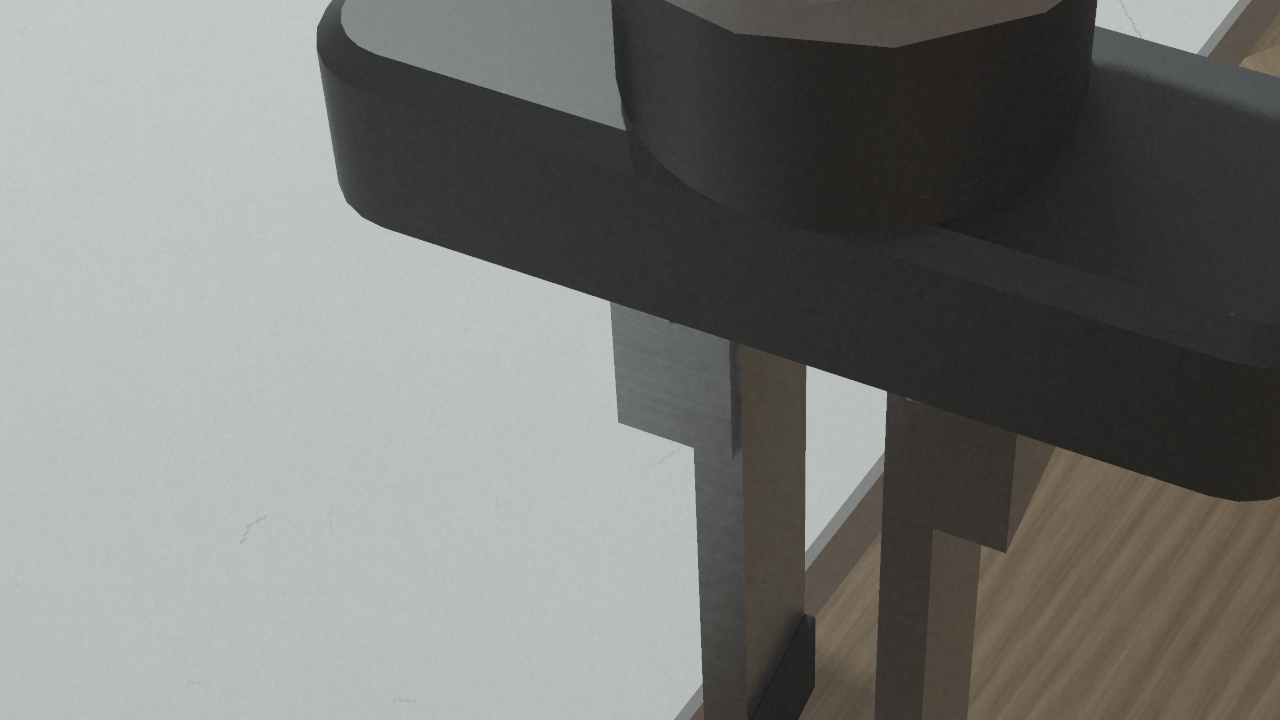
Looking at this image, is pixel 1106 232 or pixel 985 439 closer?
pixel 1106 232

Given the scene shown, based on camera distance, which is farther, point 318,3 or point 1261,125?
point 318,3

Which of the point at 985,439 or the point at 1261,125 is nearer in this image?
the point at 1261,125

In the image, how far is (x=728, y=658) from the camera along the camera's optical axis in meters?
0.474

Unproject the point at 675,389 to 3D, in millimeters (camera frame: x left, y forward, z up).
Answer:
(-5, 426, -4)

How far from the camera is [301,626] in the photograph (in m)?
0.631

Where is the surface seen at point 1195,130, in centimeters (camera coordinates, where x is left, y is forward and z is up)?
(-6.7, 37.6, 2.8)

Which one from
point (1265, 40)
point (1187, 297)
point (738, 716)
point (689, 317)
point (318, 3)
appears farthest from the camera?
point (1265, 40)

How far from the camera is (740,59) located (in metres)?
0.346

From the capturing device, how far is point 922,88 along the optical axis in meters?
0.346

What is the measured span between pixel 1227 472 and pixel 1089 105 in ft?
0.156

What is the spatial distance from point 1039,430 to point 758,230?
0.043 meters

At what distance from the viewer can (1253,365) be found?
14.04 inches

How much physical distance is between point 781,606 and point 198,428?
0.709 feet

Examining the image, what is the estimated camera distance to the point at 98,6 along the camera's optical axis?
0.748m

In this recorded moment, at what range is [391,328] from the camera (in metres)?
0.685

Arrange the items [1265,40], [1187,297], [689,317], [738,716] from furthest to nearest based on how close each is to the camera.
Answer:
[1265,40] > [738,716] > [689,317] > [1187,297]

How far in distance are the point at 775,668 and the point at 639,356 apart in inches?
3.43

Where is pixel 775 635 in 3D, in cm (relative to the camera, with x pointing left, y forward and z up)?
(-2.1, 48.5, -4.3)

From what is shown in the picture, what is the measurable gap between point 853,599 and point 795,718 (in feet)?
3.826

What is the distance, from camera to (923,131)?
0.351 m

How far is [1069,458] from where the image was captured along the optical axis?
174.1 centimetres

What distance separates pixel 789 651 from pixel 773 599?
0.067 feet
